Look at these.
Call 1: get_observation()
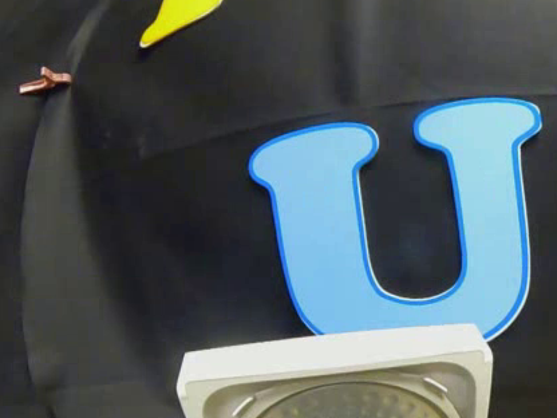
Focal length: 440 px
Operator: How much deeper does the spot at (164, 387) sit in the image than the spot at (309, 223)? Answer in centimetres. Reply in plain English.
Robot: Measured from the camera, the spot at (164, 387) sits behind the spot at (309, 223) by 16.5 cm.
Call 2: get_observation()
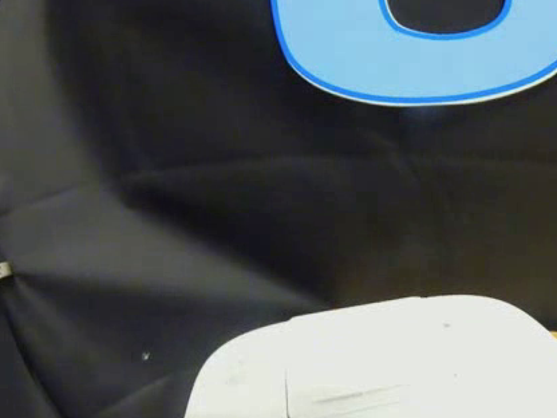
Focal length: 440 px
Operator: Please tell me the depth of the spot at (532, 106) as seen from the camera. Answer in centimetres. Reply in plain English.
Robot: The spot at (532, 106) lies at roughly 33.0 cm from the camera.
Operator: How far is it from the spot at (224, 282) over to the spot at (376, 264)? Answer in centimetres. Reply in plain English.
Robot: The distance of the spot at (224, 282) from the spot at (376, 264) is about 24.8 cm.
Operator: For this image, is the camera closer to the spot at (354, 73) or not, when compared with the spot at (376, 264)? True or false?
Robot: true
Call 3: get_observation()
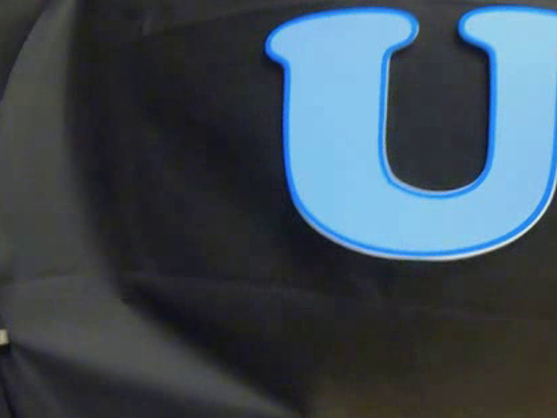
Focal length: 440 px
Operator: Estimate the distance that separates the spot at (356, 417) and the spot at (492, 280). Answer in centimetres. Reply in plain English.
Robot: The real-world distance between the spot at (356, 417) and the spot at (492, 280) is approximately 31.7 cm.
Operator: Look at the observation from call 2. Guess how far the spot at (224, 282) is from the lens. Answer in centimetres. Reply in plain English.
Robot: The depth of the spot at (224, 282) is 64.5 cm.
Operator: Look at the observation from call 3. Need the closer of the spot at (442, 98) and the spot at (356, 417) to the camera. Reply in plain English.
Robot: Between the spot at (356, 417) and the spot at (442, 98), the nearer to the camera turns out to be the spot at (442, 98).
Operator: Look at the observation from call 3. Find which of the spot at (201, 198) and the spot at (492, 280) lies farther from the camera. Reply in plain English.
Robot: When the spot at (201, 198) and the spot at (492, 280) are compared by camera distance, the farther is the spot at (201, 198).
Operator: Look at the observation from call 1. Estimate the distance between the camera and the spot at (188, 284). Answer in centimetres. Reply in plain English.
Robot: From where the picture was taken, the spot at (188, 284) is about 61.7 cm away.
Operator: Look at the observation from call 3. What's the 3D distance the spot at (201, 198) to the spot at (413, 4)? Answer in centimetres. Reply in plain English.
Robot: The real-world distance between the spot at (201, 198) and the spot at (413, 4) is approximately 35.4 cm.
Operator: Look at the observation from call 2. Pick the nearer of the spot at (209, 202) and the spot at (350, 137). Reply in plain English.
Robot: From the camera's viewpoint, the closer of the spot at (209, 202) and the spot at (350, 137) is the spot at (350, 137).
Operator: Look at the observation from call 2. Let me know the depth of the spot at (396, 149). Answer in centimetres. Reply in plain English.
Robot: The camera sees the spot at (396, 149) at a depth of 41.8 cm.
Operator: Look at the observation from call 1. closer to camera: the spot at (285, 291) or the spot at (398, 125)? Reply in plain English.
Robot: The spot at (285, 291) and the spot at (398, 125) differ in depth, and the closer of them is the spot at (398, 125).
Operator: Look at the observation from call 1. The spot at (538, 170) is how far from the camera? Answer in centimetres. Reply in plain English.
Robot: The spot at (538, 170) appears at a camera distance of 37.4 cm.
